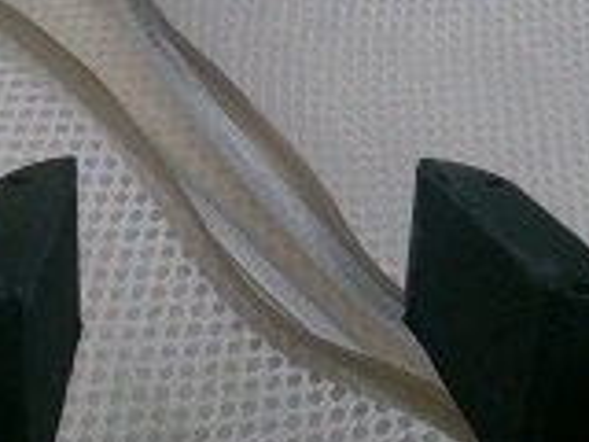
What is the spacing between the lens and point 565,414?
8.0cm

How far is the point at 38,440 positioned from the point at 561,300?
0.051m

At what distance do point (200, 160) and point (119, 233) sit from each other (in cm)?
2.4

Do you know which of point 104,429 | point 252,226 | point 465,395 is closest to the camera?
point 465,395

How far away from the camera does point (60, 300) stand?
8.5 centimetres

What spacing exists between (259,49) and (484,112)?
5.7cm

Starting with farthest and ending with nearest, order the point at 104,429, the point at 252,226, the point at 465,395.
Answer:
the point at 252,226, the point at 104,429, the point at 465,395

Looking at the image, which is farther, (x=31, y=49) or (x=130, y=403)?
(x=31, y=49)

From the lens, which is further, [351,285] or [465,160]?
[465,160]

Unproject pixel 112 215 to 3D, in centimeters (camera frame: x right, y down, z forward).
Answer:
(-3.9, -0.1, 16.5)

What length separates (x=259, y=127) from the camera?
0.172 m

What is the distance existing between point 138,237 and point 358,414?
5.6 cm

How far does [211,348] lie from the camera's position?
6.22 inches

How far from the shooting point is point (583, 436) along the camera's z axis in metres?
0.081

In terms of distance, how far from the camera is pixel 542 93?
0.680 feet

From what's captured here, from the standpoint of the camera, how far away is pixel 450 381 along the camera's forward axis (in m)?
0.096

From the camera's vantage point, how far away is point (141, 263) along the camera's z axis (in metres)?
0.162

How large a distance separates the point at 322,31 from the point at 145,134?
57mm

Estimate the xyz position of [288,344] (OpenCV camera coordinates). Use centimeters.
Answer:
(-0.2, 2.4, 16.1)

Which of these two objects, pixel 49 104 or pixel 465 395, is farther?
pixel 49 104

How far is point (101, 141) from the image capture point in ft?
0.566

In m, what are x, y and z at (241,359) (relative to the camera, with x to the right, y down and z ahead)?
(-0.011, 0.027, 0.158)

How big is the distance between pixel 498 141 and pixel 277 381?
0.270ft
